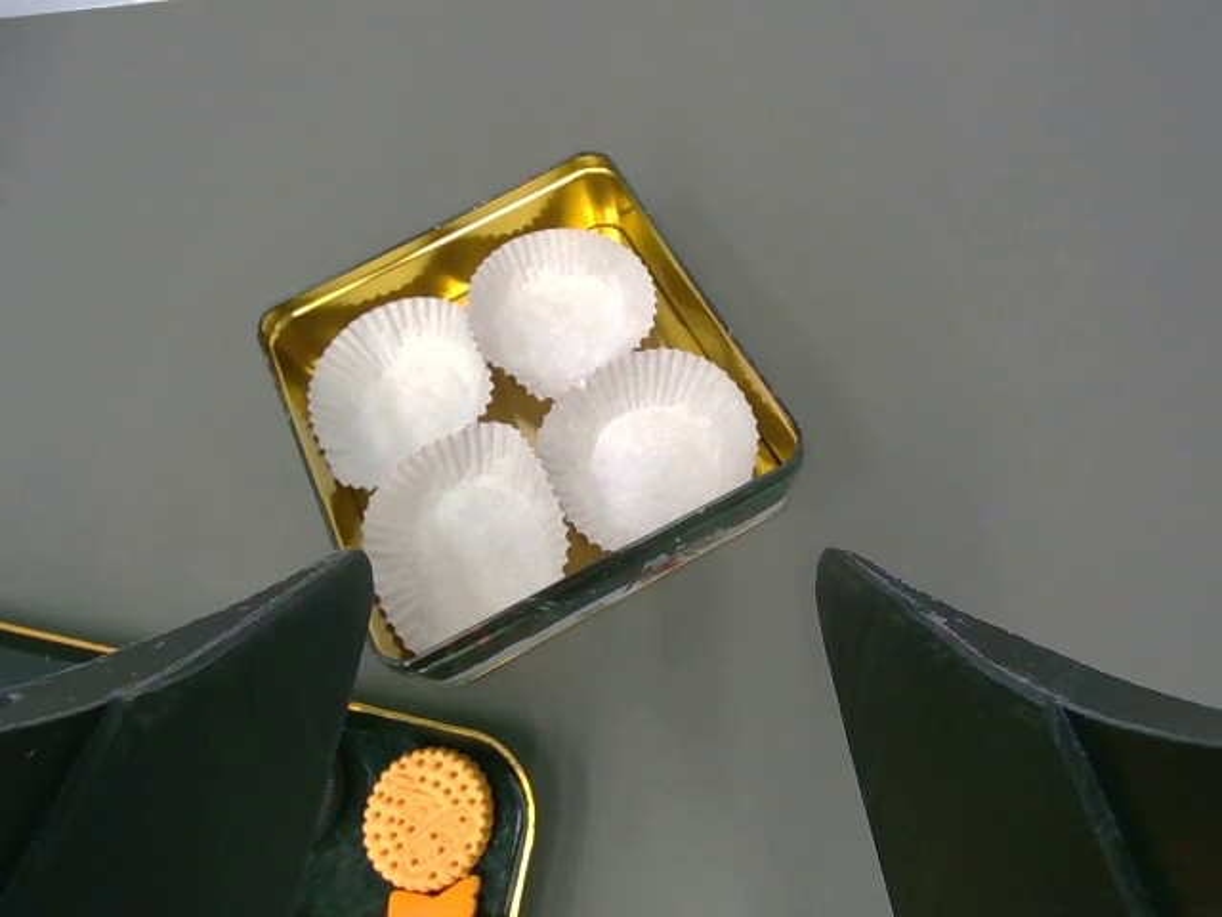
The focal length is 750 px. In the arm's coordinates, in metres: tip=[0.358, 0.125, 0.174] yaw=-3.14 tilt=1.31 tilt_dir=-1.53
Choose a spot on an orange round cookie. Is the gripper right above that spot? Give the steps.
Orange round cookie: at (430, 801)
Where the gripper would land: (654, 688)
Offset right in the image: about -0.082 m
Offset up in the image: about -0.042 m
Image right, in the arm's axes = (cos(yaw), sin(yaw)) = (cos(-3.14), sin(-3.14)) = (-1.000, -0.002)
Image up, in the arm's axes = (-sin(yaw), cos(yaw)) = (0.002, -1.000)
Move = offset right * image right + offset up * image up = -0.082 * (-1.000, -0.002) + (-0.042) * (0.002, -1.000) = (0.082, 0.042) m
New position = tip + move = (0.358, 0.125) + (0.082, 0.042) = (0.440, 0.167) m
Length of the move = sqrt(0.082^2 + 0.042^2) = 0.092 m
Lined up (within 0.02 m)? 0.092 >= 0.02, so no
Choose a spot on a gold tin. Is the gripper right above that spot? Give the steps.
Gold tin: at (583, 191)
Where the gripper would land: (654, 688)
Offset right in the image: about -0.025 m
Offset up in the image: about 0.213 m
Image right, in the arm's axes = (cos(yaw), sin(yaw)) = (cos(-3.14), sin(-3.14)) = (-1.000, -0.002)
Image up, in the arm's axes = (-sin(yaw), cos(yaw)) = (0.002, -1.000)
Move = offset right * image right + offset up * image up = -0.025 * (-1.000, -0.002) + 0.213 * (0.002, -1.000) = (0.025, -0.213) m
New position = tip + move = (0.358, 0.125) + (0.025, -0.213) = (0.383, -0.088) m
Length of the move = sqrt(0.025^2 + (-0.213)^2) = 0.214 m
Lined up (within 0.02 m)? 0.214 >= 0.02, so no
